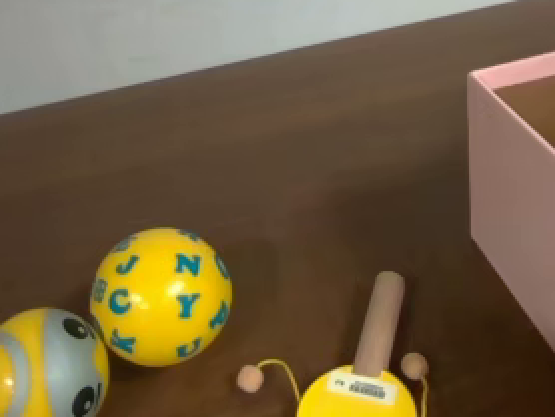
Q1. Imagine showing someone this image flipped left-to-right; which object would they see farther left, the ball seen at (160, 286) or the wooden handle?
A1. The wooden handle

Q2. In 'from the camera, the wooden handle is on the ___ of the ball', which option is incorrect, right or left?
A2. Left

